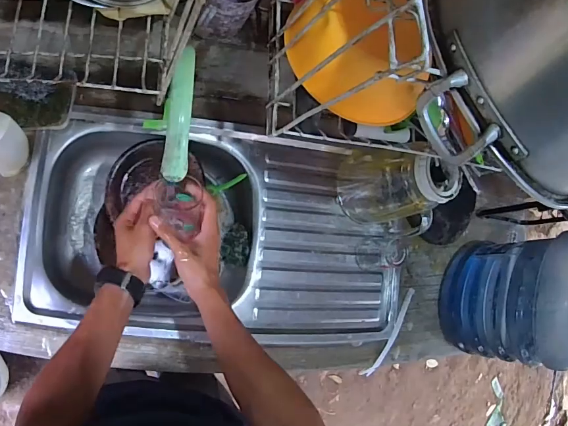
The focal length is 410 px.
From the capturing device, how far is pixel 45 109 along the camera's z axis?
60.0 centimetres

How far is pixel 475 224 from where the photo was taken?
969 millimetres

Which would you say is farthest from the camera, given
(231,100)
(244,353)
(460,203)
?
(460,203)

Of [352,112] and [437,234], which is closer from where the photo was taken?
[352,112]

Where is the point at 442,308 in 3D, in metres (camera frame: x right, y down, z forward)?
(0.379, 0.217, 0.876)

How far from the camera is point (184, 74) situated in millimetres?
405

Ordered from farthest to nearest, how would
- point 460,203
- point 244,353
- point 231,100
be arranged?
point 460,203 > point 231,100 > point 244,353

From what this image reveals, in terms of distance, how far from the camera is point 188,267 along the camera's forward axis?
1.681 feet

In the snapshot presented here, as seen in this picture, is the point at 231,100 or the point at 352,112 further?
the point at 231,100

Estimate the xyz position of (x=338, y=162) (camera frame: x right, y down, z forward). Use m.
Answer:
(0.115, -0.100, 0.828)

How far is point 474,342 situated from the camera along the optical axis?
0.801m

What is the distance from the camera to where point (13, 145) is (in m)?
0.500

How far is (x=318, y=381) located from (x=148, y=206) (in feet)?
4.624

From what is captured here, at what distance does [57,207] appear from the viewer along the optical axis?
26.33 inches

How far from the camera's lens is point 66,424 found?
325mm

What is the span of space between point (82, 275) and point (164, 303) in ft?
0.560

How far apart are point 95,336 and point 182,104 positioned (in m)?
0.279

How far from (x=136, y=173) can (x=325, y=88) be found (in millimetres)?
360

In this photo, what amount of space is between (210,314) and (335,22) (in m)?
0.384

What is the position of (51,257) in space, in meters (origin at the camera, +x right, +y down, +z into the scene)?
(-0.420, 0.088, 0.653)

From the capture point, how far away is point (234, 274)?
755 millimetres

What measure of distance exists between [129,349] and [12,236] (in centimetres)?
28.8
